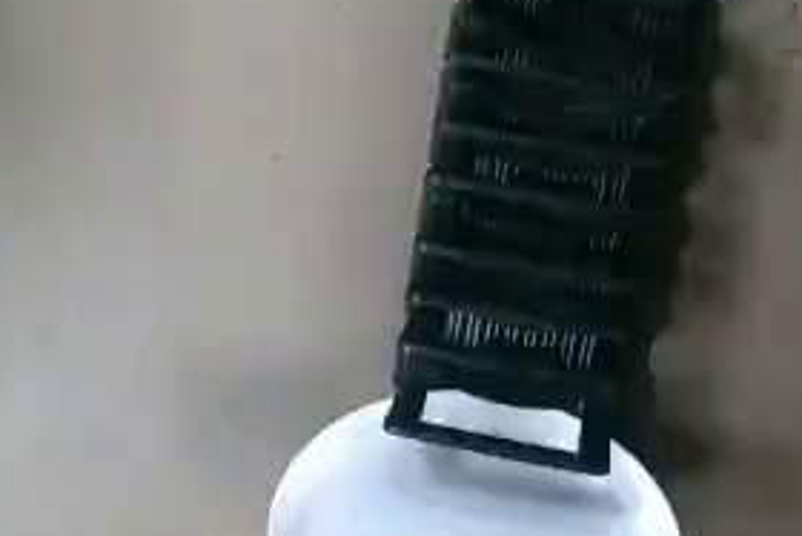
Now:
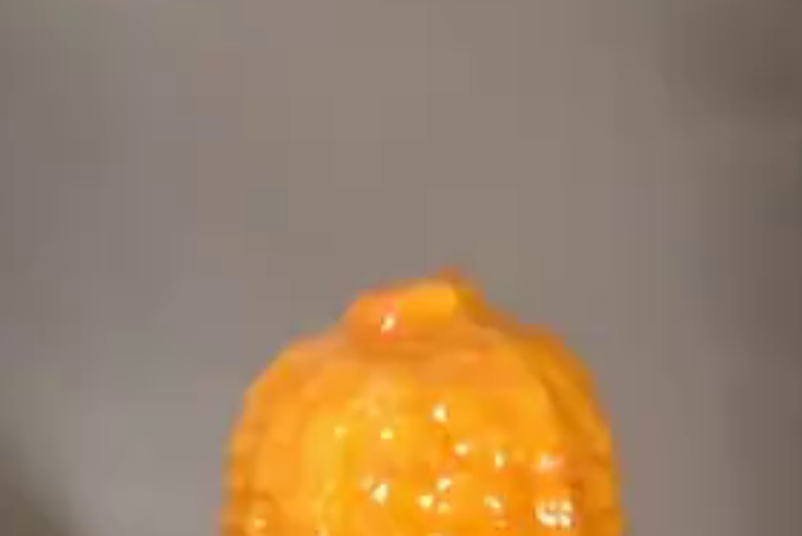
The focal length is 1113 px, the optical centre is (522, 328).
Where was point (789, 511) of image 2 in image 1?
[376, 239]
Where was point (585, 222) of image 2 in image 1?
out of view
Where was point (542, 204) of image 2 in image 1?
out of view
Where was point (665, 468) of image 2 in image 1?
[297, 177]
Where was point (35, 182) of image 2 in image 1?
out of view
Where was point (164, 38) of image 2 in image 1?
out of view
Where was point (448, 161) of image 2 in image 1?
out of view
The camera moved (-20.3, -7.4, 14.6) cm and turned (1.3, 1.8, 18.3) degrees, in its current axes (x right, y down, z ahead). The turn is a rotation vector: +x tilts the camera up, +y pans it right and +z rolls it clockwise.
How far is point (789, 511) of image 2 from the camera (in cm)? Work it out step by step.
Match in image 1: (376, 239)
Lens distortion: small
With the camera's turn undone = (376, 239) rotated by (-1.3, -1.8, -18.3) degrees = (324, 320)
Parallax in x = 324 - 789 = -465 px
Pixels from centre = 324 - 522 = -198 px
Depth = (focal length * move right - pixels from centre * move ahead) / parallax = (1113 * (-20.3) - (-198) * 14.6) / (-465) = (-22593.9 - (-2890.8)) / (-465) = -19703.1 / (-465) = 42.4 cm
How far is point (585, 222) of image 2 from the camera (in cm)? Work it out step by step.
Match in image 1: out of view, so can't triangulate
Depth ~ 40.1 cm
